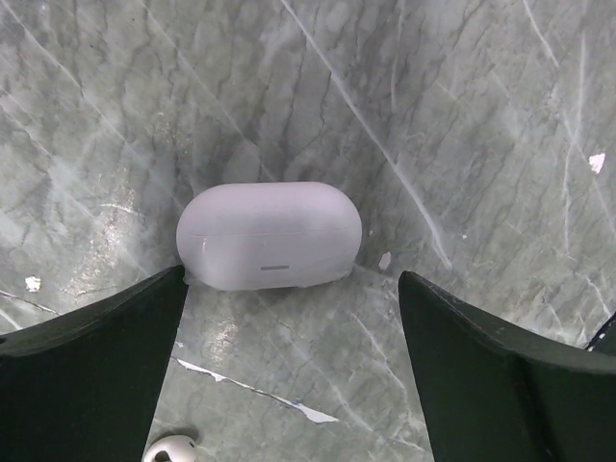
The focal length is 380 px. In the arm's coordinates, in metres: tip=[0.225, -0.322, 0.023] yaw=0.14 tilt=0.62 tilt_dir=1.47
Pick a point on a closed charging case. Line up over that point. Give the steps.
Closed charging case: at (270, 236)
Spot straight below the gripper: (291, 278)
Offset right in the picture ≈ -0.009 m
Offset up in the picture ≈ 0.021 m
Picture right, in the arm's axes = (cos(yaw), sin(yaw)) = (cos(0.14), sin(0.14)) = (0.990, 0.140)
Picture up, in the arm's axes = (-sin(yaw), cos(yaw)) = (-0.140, 0.990)
Move = offset right × picture right + offset up × picture up = -0.009 × (0.990, 0.140) + 0.021 × (-0.140, 0.990) = (-0.012, 0.020) m
Goal = tip + move = (0.225, -0.322) + (-0.012, 0.020) = (0.213, -0.302) m
Length of the move = √((-0.012)² + 0.020²) = 0.023 m
Lined up already (within 0.02 m)? 0.023 ≥ 0.02, so no
